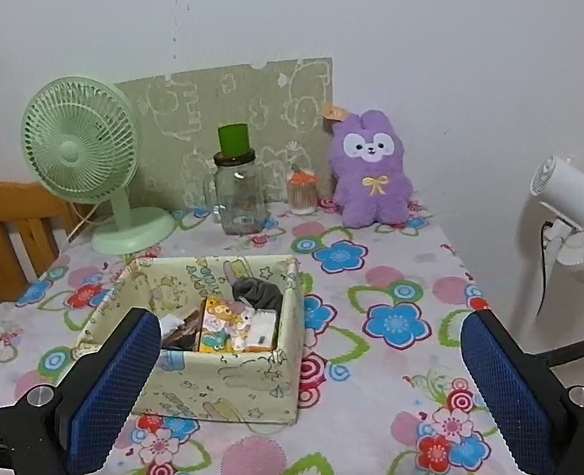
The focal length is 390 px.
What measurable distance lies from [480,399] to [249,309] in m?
0.24

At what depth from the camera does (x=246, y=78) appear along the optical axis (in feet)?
2.30

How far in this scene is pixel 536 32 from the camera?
0.63 metres

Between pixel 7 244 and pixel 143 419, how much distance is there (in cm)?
80.0

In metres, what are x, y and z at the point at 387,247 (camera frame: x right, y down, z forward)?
(0.148, 0.016, 0.604)

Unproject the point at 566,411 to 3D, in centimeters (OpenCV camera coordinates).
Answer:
(5.8, 3.9, 6.3)

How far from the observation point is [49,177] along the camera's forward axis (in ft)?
1.83

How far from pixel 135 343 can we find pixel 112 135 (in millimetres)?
528

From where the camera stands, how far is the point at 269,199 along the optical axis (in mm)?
811

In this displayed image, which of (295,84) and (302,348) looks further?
(295,84)

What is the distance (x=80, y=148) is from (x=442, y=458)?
606 mm

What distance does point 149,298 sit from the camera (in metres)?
0.45

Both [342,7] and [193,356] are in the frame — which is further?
[342,7]

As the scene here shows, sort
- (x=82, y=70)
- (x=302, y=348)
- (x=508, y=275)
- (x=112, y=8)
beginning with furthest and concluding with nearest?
(x=508, y=275) → (x=82, y=70) → (x=112, y=8) → (x=302, y=348)

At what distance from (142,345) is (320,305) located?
40.2cm

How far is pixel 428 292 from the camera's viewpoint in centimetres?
49.2

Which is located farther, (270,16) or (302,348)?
(270,16)

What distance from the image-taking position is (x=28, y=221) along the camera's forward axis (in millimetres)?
806

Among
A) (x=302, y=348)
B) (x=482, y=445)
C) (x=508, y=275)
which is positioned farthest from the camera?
(x=508, y=275)

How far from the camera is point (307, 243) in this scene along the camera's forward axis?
0.64 metres

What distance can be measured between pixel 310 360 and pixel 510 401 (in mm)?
347

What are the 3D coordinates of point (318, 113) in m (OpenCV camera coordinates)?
(0.050, -0.238, 0.731)

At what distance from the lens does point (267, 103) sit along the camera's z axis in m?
0.72
